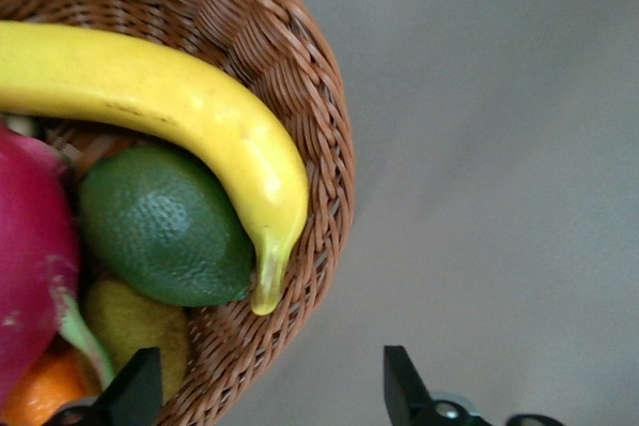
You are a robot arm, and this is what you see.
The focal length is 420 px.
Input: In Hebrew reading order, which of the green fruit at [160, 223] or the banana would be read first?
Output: the green fruit
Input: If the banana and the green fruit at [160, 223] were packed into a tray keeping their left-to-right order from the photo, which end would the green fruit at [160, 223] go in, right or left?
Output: right
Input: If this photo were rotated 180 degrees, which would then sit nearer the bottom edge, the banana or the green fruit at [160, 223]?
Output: the banana
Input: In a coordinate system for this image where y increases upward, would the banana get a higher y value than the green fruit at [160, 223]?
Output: yes
